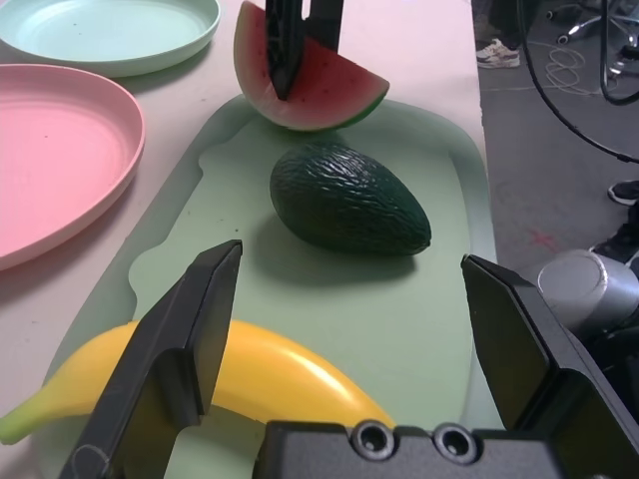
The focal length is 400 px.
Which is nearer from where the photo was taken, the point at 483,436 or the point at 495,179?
the point at 483,436

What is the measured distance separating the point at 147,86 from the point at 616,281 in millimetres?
463

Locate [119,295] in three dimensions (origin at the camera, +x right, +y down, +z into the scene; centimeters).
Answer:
(-10.9, 3.0, 21.7)

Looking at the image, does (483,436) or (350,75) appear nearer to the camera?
(483,436)

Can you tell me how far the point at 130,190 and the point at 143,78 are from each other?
0.143 meters

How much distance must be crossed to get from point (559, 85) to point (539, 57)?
0.301 m

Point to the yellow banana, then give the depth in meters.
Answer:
[271, 374], 0.157 meters

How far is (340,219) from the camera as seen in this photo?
0.711 feet

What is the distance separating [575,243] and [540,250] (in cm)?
13.4

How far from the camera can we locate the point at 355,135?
1.065 ft

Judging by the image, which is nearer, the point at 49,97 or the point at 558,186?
the point at 49,97

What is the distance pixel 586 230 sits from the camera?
53.32 inches

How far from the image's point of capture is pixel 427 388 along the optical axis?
7.61 inches

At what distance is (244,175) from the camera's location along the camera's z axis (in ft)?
0.930

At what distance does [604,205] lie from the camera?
143.3 centimetres

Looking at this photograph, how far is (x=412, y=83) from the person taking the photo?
387 mm

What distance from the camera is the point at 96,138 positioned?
29.2cm

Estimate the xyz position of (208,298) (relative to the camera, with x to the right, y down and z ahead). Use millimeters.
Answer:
(-26, 13, 92)
